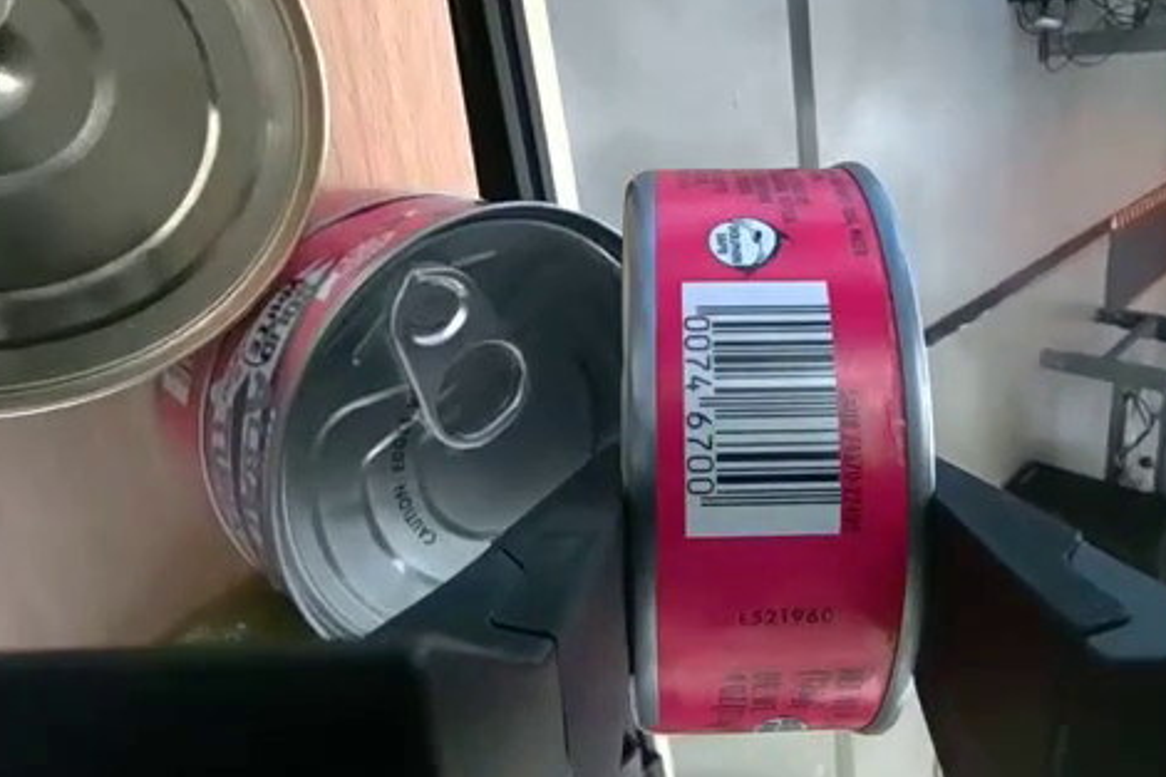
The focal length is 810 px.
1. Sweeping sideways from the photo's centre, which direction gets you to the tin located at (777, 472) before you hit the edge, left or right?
Right
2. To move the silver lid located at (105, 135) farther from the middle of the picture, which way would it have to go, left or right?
Left
